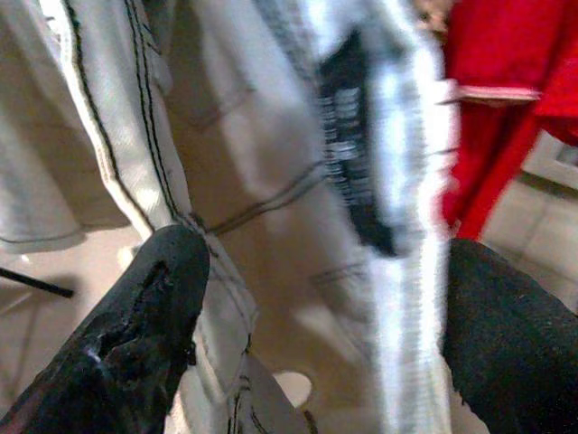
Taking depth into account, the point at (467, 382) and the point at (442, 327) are 13 millimetres apart.
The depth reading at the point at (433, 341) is 87 millimetres.
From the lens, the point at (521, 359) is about 64 millimetres away.
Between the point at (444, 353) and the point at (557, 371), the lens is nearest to the point at (557, 371).
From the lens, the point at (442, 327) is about 87 millimetres away.
